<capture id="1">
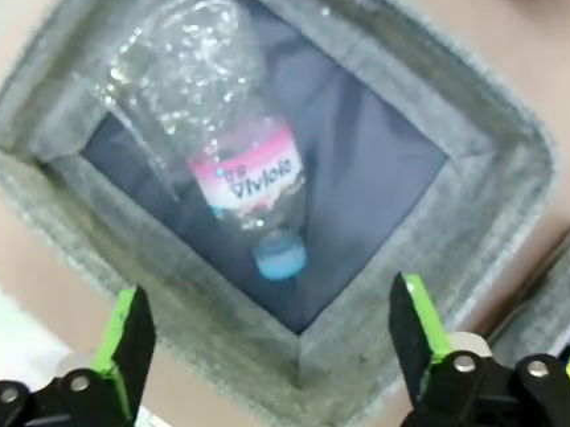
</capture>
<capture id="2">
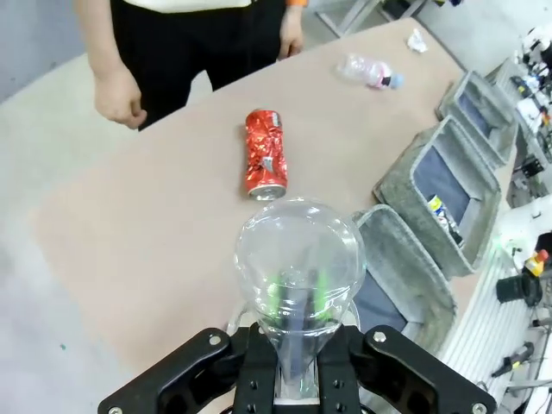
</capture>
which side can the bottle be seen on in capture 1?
left
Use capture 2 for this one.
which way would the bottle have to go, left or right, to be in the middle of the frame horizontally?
left
